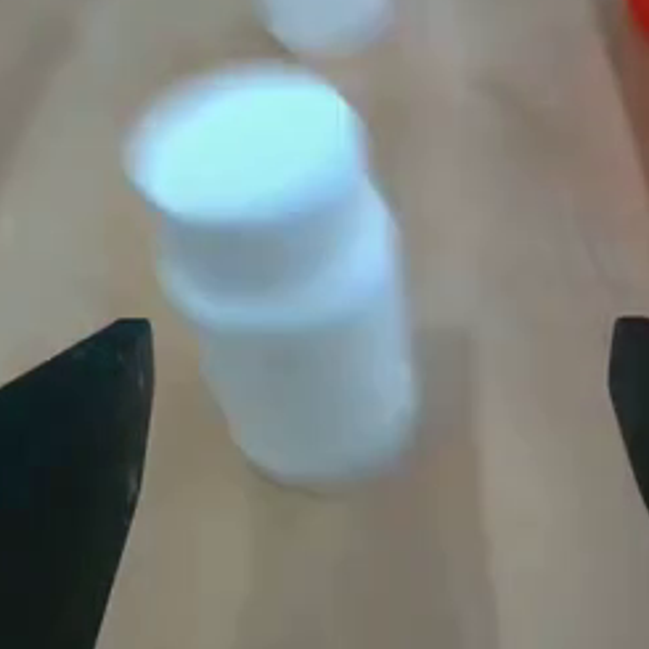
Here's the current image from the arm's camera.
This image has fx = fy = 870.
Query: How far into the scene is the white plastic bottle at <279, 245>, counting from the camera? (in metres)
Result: 0.125 meters.
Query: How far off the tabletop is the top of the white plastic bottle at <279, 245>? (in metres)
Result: 0.070 meters.
